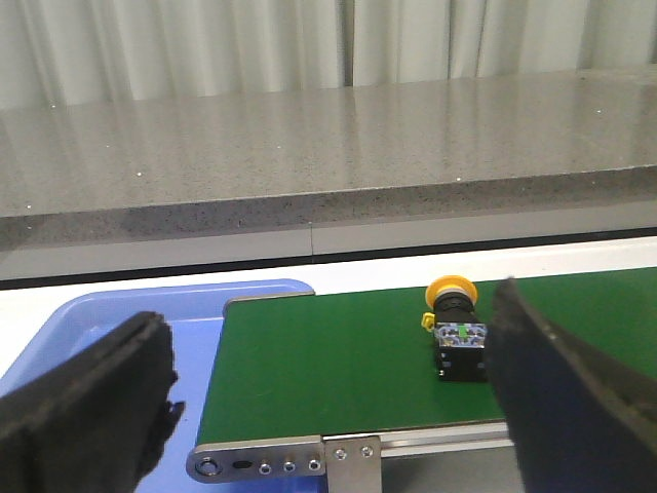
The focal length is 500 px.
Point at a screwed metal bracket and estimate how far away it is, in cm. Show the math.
Position in the image: (352, 457)
Edges: (327, 465), (380, 464)
Apparent size = sqrt((380 - 327)**2 + (465 - 464)**2) = 53 px
Physical size ~ 3.2 cm
Depth = focal length * physical size / apparent size = 500 * 3.2 / 53 = 30.2 cm
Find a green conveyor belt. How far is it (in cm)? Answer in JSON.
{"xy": [332, 364], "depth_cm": 35.4}
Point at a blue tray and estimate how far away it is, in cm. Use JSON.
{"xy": [192, 308], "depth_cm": 51.4}
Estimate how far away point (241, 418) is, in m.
0.315
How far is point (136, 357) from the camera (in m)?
0.091
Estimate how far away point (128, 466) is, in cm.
9.0
